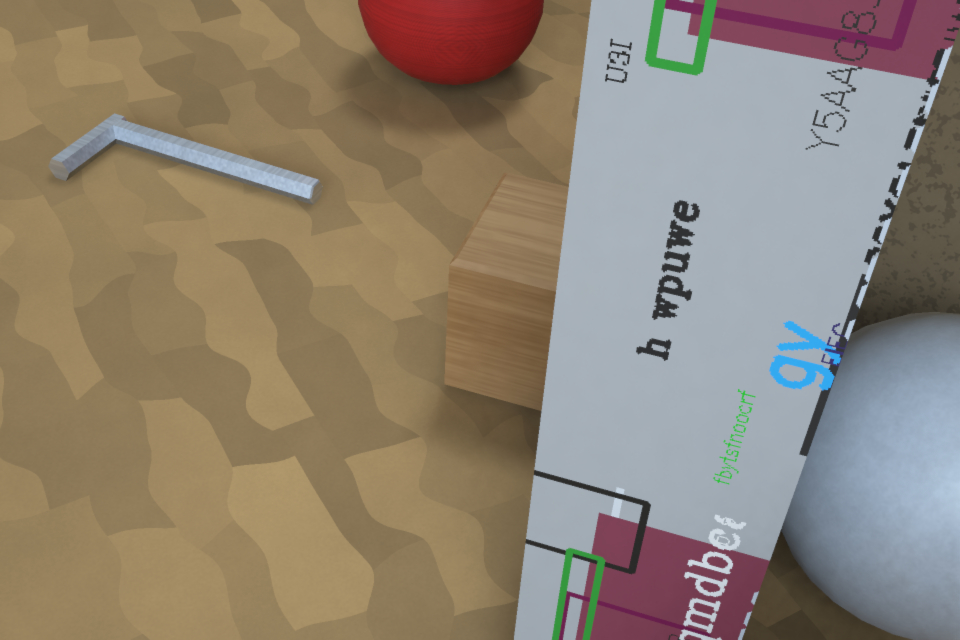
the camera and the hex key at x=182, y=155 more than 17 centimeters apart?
Yes
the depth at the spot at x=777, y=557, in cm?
Depth: 25.4 centimeters.
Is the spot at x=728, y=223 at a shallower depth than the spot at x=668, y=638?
Yes
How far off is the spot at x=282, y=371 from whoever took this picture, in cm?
Close to 29.1 centimeters.
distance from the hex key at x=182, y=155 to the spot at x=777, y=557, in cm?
Close to 21.9 centimeters.
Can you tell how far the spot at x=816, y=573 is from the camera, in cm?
It's 22.3 centimeters away.
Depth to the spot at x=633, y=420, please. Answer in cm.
Depth: 16.2 centimeters.
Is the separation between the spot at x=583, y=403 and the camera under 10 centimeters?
No
